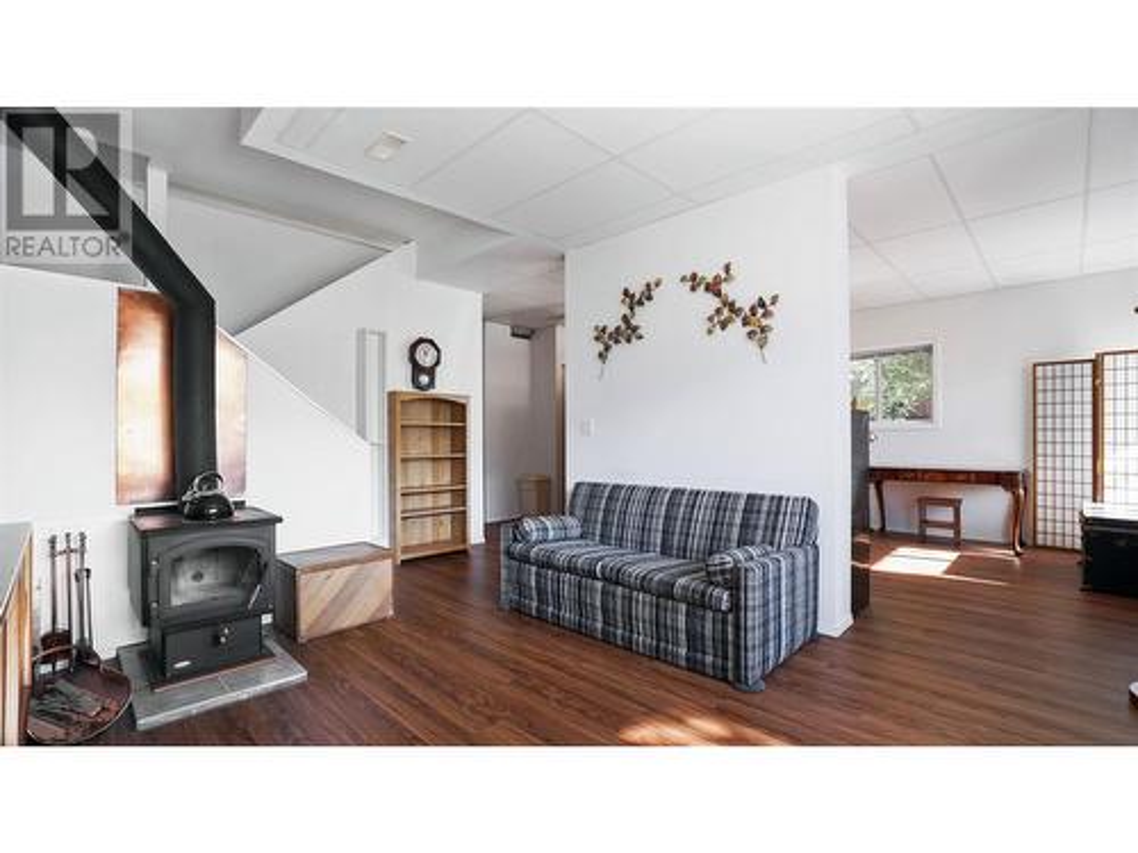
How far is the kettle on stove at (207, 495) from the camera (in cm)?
265.3
